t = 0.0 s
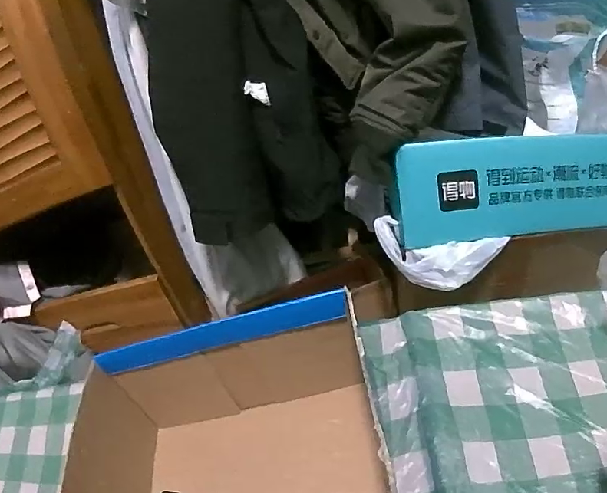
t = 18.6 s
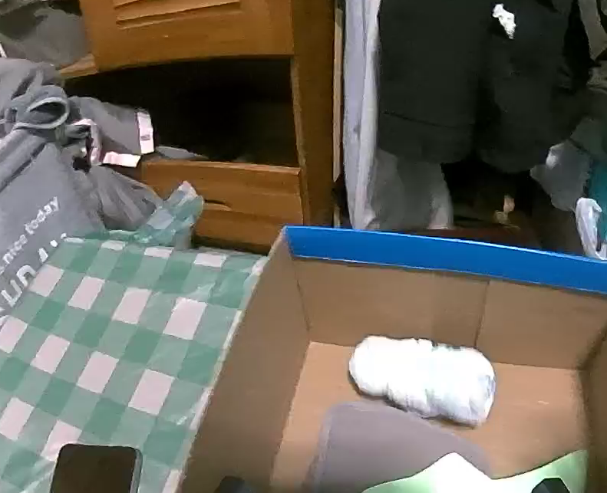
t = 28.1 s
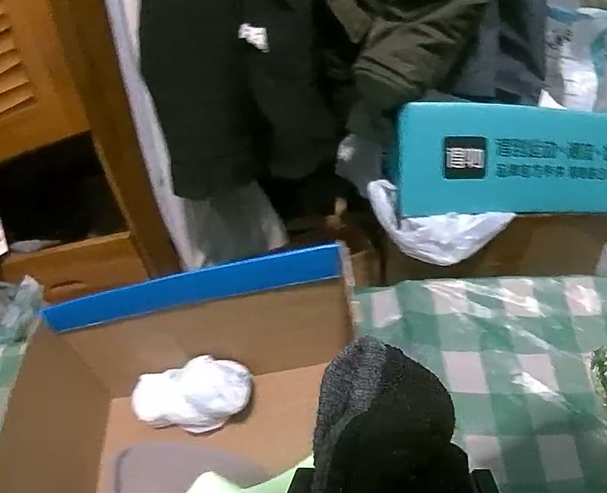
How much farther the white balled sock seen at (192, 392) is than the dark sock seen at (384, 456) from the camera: 20.5 cm.
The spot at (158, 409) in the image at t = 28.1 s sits 31.4 cm from the camera.
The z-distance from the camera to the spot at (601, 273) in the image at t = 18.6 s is 23.7 cm.
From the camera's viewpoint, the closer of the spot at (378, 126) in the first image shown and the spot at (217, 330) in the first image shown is the spot at (217, 330) in the first image shown.
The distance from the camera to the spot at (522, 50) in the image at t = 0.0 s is 53.8 cm.
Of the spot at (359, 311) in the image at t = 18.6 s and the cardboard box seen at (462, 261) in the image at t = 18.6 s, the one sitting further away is the spot at (359, 311) in the image at t = 18.6 s.
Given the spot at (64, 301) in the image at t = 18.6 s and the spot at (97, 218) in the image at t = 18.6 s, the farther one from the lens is the spot at (97, 218) in the image at t = 18.6 s.
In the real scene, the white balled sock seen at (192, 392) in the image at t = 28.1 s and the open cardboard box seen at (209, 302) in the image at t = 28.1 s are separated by 6.1 cm, point to point.
